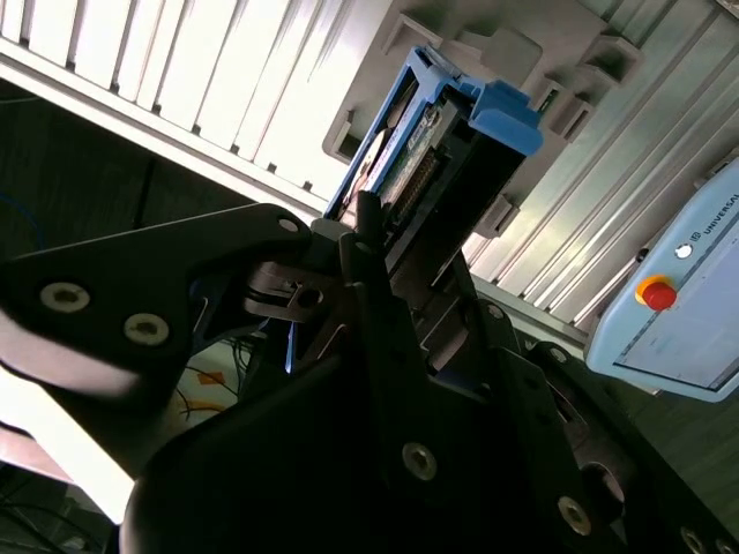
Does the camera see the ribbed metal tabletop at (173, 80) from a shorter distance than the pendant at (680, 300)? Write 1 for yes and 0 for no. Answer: 1
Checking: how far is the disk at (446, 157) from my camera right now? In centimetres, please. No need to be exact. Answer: 13 centimetres.
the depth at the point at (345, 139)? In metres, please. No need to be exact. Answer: 0.43 metres.
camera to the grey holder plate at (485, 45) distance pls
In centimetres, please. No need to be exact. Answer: 39 centimetres.
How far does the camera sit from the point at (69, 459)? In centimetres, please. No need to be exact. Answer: 7 centimetres.
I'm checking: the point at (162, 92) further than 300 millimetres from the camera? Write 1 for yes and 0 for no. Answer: 1
